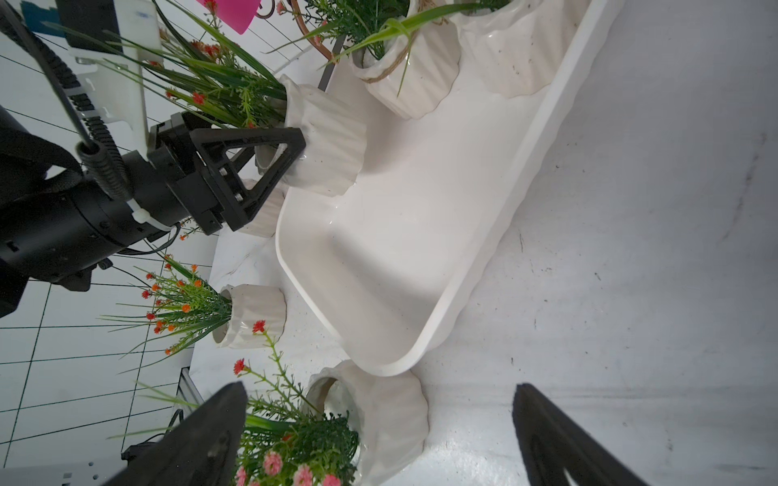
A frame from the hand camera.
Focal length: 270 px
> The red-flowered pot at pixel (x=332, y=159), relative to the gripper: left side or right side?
Going by the photo, left.
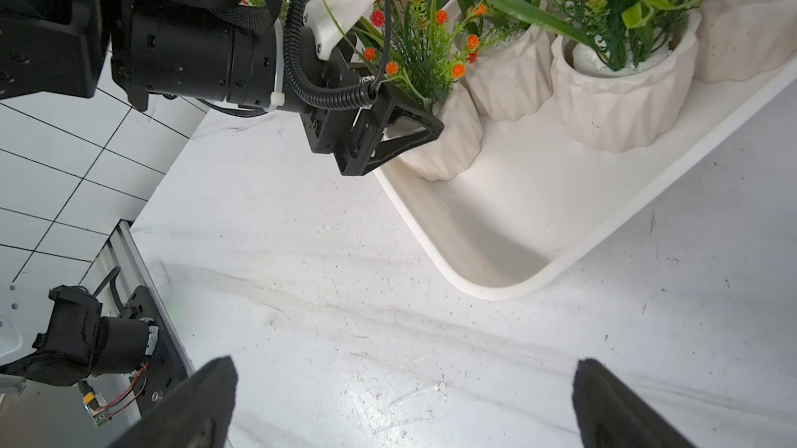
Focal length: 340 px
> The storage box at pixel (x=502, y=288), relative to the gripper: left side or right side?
Going by the photo, right.
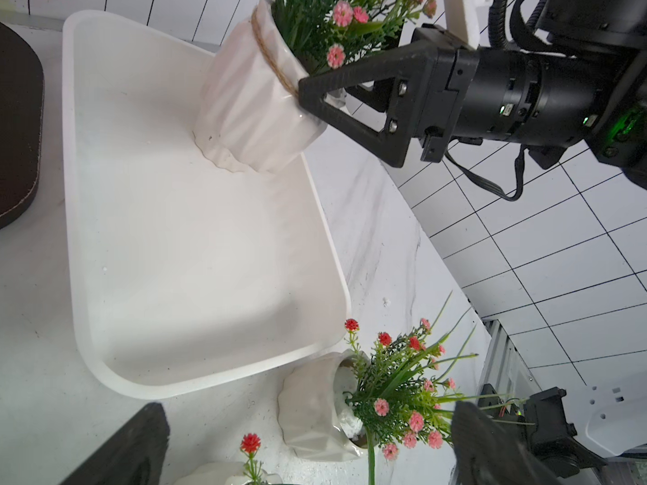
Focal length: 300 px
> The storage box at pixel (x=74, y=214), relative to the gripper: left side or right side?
Going by the photo, left.
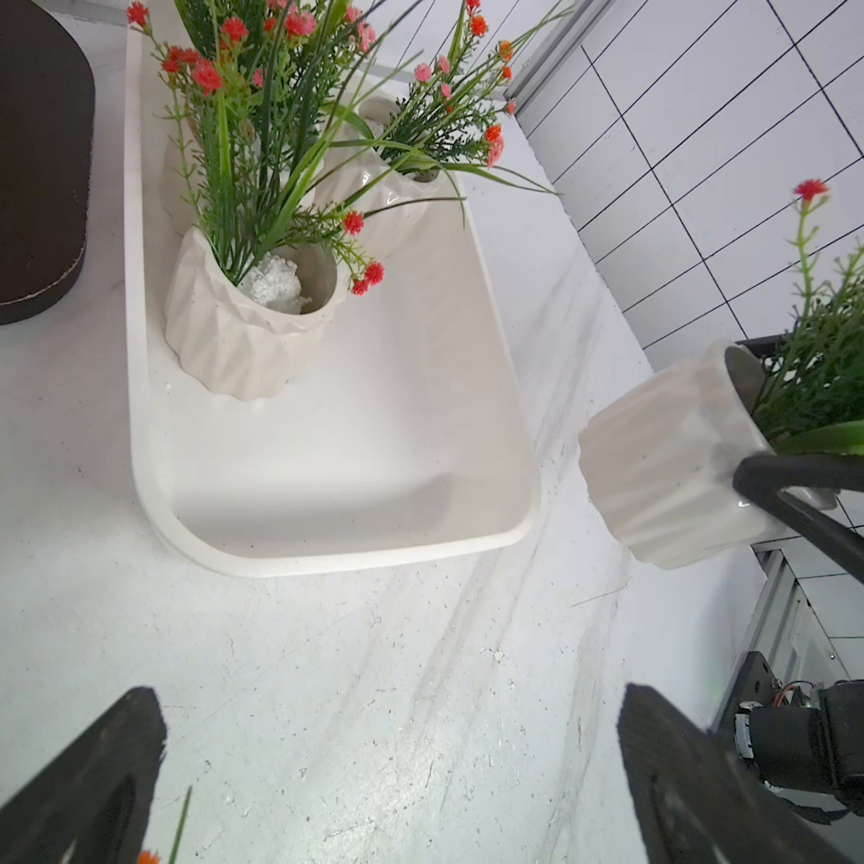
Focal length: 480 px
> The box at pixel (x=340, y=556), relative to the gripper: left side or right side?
Going by the photo, left.
